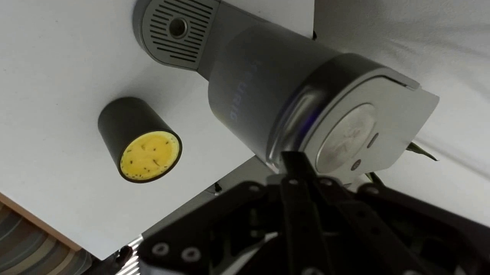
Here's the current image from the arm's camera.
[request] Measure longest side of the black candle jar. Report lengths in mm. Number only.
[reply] 132
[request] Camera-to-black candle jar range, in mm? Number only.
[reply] 380
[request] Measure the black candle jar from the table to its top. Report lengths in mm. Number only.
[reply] 101
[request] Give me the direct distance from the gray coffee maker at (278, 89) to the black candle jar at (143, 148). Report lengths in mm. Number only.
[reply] 249
